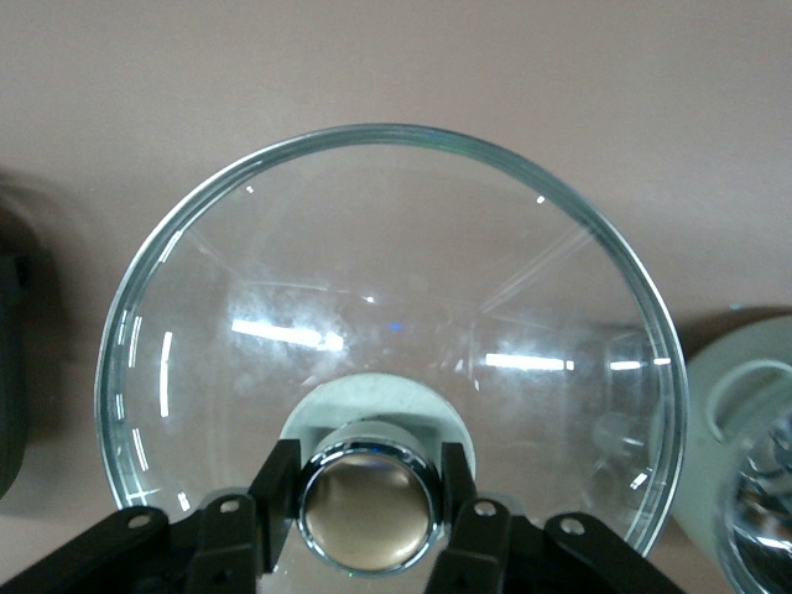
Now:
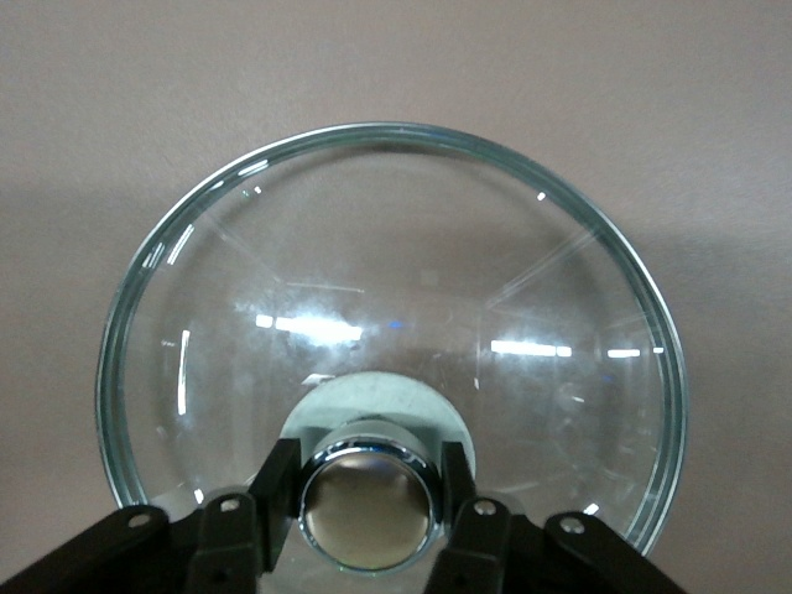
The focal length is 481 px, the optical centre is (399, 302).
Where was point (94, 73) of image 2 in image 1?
[190, 172]
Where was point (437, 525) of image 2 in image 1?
moved
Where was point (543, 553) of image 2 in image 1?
on the gripper
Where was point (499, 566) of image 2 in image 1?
on the gripper
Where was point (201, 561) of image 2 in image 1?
on the gripper
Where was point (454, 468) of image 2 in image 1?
on the gripper
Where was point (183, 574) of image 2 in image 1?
on the gripper
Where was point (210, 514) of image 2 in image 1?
on the gripper
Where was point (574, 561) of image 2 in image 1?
on the gripper
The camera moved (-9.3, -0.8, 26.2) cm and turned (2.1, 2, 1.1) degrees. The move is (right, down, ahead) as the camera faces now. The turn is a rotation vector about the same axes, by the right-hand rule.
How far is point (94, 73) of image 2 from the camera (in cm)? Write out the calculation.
Same point in image 1: (190, 172)
Lens distortion: small
Without the rotation = (190, 172) rotated by (-2.1, -2, -1.1) degrees = (169, 193)
Disparity in y = 193 - 73 = 120 px
Pixels from centre = 193 - 302 = -109 px
Depth = (focal length * move down - pixels from centre * move ahead) / disparity = (481 * (-0.8) - (-109) * 26.2) / 120 = (-384.8 - (-2855.8)) / 120 = 2471 / 120 = 20.6 cm
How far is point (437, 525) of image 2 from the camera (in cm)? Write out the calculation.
Same point in image 1: it moved, so can't triangulate
Depth ~ 13.3 cm
